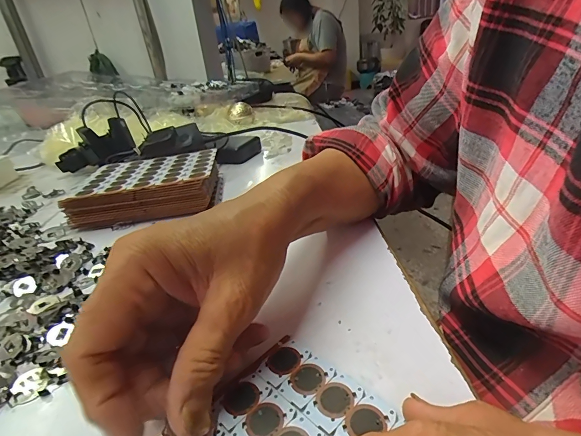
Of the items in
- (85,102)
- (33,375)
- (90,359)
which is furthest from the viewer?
(85,102)

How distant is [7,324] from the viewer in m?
0.249

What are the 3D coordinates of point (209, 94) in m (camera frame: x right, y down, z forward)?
(-0.178, -0.272, 0.778)

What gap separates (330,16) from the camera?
233.9cm

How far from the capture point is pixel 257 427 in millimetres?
166

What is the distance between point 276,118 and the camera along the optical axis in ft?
2.505

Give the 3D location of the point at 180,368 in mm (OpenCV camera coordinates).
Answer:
(-50, 68, 160)

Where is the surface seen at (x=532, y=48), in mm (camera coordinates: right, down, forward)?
(128, -89, 187)

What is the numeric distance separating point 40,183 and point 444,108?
600mm

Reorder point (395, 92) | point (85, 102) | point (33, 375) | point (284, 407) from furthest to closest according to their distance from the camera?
point (85, 102) → point (395, 92) → point (33, 375) → point (284, 407)

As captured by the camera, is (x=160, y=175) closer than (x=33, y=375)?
No

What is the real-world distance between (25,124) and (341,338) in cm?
115.5

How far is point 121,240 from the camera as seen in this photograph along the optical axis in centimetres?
16.3

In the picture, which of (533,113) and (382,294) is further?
(382,294)

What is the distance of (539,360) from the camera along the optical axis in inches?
7.38

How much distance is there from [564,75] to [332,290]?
0.177 meters

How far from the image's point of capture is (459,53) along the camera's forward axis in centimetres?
25.1

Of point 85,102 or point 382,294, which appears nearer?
point 382,294

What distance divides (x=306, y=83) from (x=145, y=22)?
1655 mm

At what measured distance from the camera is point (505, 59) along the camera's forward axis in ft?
0.680

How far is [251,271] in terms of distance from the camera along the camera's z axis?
17.4 cm

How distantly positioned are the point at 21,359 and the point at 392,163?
301mm

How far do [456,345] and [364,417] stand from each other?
3.61 inches
